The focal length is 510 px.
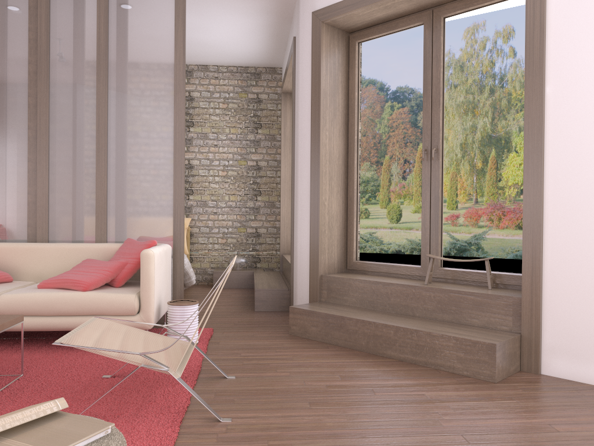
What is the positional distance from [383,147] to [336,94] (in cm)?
67

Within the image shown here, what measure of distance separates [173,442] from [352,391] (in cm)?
112

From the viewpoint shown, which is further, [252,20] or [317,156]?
[252,20]

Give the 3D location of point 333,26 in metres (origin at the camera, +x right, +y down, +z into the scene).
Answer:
(0.33, -1.81, 4.74)

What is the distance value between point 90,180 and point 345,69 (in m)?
2.60

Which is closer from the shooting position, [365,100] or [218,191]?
[365,100]

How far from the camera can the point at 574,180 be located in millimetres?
3187

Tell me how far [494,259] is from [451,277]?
15.1 inches

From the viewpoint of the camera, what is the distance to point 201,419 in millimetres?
2520

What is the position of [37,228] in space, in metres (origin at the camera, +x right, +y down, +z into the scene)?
(-2.37, 0.05, 4.72)

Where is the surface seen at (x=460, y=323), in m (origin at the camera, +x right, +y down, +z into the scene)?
(1.18, 0.72, 3.71)

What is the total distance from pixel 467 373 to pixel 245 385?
1404 millimetres

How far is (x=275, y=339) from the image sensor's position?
4.20 metres

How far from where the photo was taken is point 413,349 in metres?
3.53

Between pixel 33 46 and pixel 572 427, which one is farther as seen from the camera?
pixel 33 46

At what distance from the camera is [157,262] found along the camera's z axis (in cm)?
389

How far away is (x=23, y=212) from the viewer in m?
4.76

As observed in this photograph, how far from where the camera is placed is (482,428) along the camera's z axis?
245 centimetres

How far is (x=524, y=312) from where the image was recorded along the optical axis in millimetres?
3372

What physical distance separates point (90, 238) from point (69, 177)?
1.95ft

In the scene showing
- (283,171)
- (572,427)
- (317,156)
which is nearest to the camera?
(572,427)

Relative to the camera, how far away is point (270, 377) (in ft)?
10.5

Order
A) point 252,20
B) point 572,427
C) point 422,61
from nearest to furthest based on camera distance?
point 572,427 < point 422,61 < point 252,20
